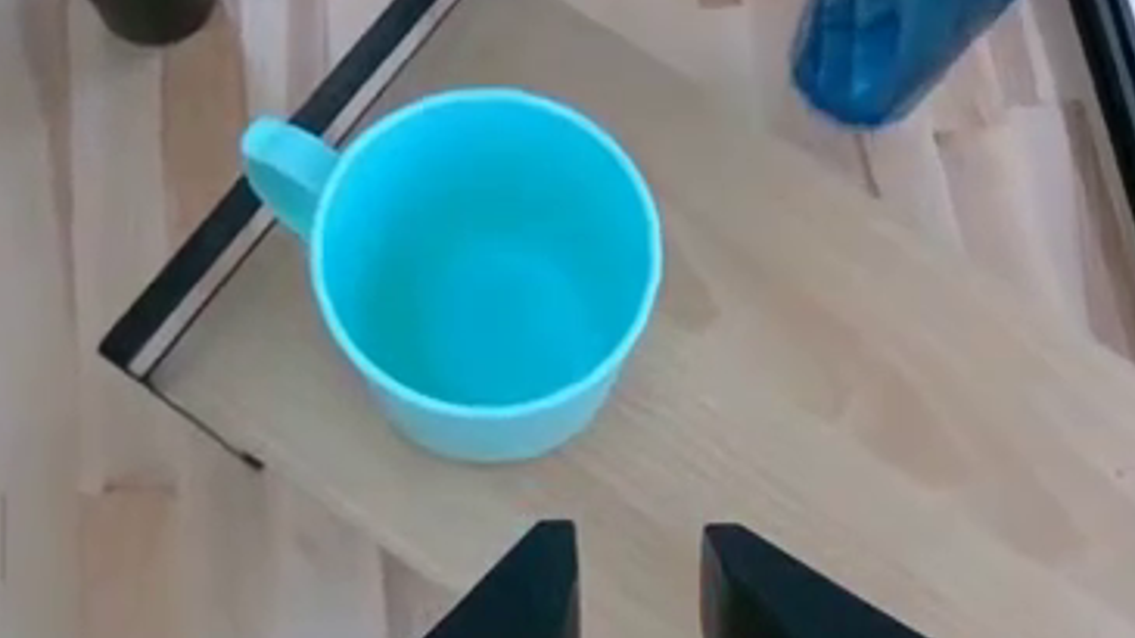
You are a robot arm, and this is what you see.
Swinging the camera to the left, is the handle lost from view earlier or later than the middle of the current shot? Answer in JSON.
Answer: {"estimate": "later"}
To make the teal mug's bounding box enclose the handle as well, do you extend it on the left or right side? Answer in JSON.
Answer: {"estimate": "left"}
